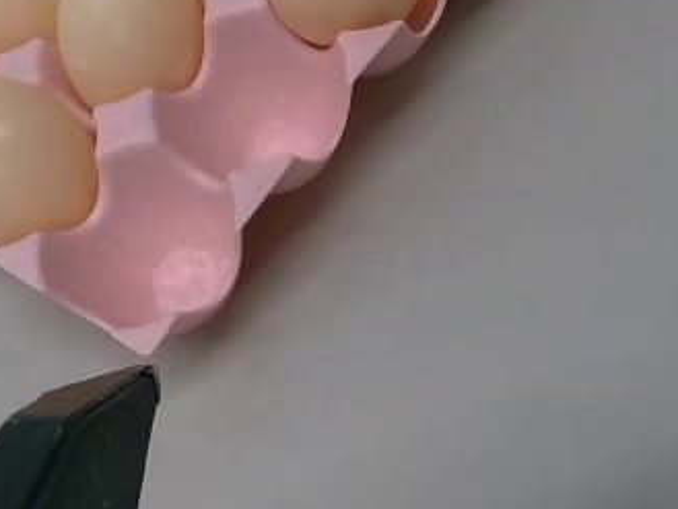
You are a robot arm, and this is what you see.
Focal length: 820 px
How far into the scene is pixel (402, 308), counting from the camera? 19.4 cm
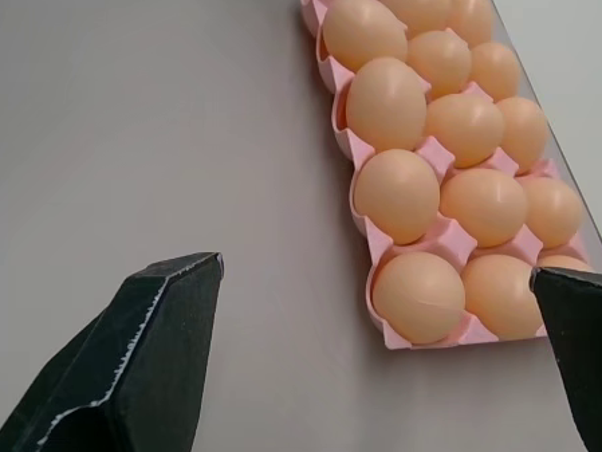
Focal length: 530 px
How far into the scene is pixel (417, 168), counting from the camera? 22.9 cm
